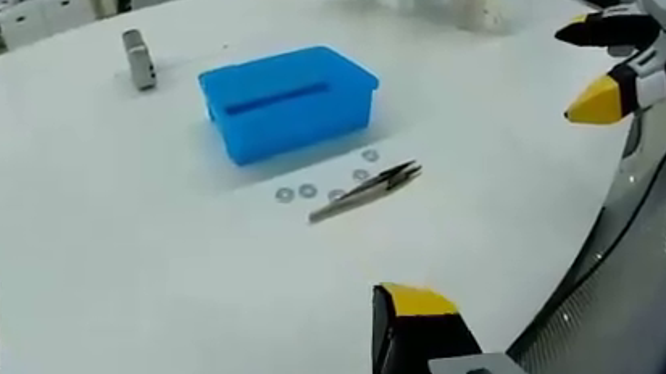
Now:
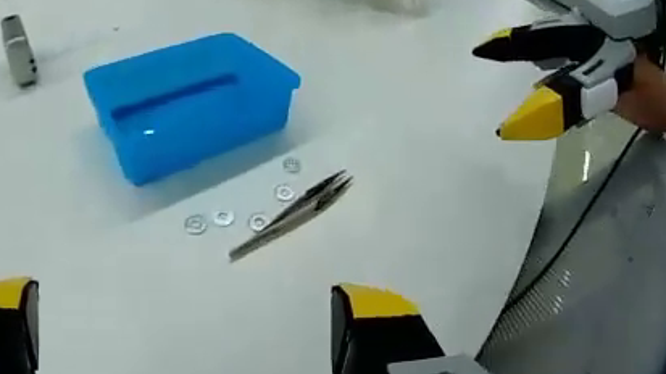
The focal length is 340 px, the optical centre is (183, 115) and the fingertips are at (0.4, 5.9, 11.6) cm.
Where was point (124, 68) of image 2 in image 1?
[234, 73]
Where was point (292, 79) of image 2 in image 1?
[371, 82]
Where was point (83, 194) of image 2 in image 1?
[192, 171]
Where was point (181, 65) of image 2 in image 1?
[282, 73]
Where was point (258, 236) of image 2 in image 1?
[334, 205]
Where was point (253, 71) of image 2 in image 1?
[341, 78]
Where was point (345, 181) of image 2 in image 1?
[415, 169]
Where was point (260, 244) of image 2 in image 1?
[336, 212]
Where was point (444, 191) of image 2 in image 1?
[505, 185]
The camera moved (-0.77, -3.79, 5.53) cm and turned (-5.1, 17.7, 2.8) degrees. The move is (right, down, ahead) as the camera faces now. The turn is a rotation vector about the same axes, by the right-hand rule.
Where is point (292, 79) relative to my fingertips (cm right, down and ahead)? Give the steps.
In image 1: (371, 82)
Lens distortion: too large to triangulate
Depth by eye ≈ 29.0 cm
Right of the camera ≈ 9.7 cm
Down from the camera ≈ -3.2 cm
From the fingertips = (right, down, depth) - fingertips = (9.7, -3.2, 29.0) - (0.4, 5.9, 11.6) = (9.3, -9.1, 17.4) cm
Between the fingers? no
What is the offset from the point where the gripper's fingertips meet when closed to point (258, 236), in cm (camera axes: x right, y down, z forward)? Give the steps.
In image 1: (334, 205)
Lens distortion: noticeable, but triangulation still works here
Corrected for the turn = (334, 205) rotated by (5.1, -17.7, -2.8) degrees = (222, 163)
Shift in y = 163 - 236 = -73 px
Pixels from centre = 163 - 115 = 48 px
Depth = (focal length · move down - pixels from centre · move ahead) / shift = (340 · (-3.79) - 48 · 5.53) / (-73) = (-1288.6 - 265.44) / (-73) = -1554.04 / (-73) = 21.3 cm
Right of the camera ≈ 5.0 cm
Down from the camera ≈ 8.1 cm
From the fingertips = (right, down, depth) - fingertips = (5.0, 8.1, 21.3) - (0.4, 5.9, 11.6) = (4.6, 2.2, 9.7) cm
Between the fingers? no
